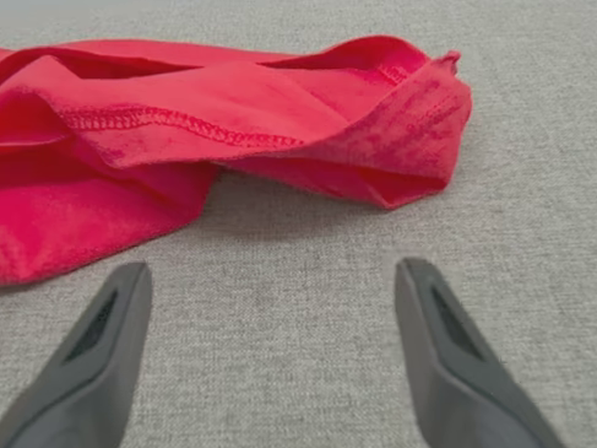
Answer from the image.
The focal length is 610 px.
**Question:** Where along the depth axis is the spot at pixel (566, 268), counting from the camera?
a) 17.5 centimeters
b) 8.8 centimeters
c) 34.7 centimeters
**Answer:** a)

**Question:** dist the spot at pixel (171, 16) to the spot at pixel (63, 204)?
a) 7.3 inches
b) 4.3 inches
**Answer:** a)

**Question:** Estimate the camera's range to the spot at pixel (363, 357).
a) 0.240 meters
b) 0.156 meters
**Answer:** b)

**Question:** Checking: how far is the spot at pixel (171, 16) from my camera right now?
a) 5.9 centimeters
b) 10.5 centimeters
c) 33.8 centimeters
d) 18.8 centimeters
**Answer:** c)

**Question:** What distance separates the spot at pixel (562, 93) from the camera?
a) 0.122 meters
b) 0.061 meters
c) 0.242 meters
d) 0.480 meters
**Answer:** c)

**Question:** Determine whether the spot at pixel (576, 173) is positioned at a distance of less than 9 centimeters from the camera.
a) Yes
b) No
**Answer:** b)

